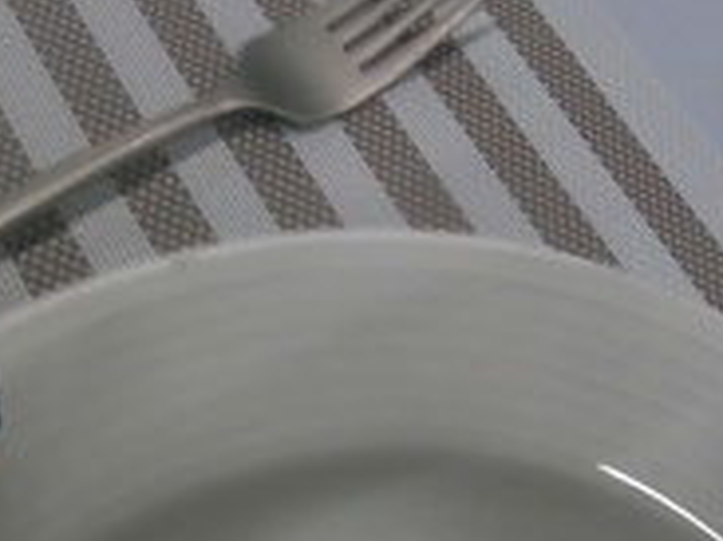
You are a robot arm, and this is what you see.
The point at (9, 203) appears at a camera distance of 0.151 m.
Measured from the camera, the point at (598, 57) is 0.190 m away.
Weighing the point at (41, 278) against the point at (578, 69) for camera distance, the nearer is the point at (41, 278).
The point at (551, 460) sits 0.132 m from the camera.
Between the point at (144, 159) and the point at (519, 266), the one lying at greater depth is the point at (144, 159).
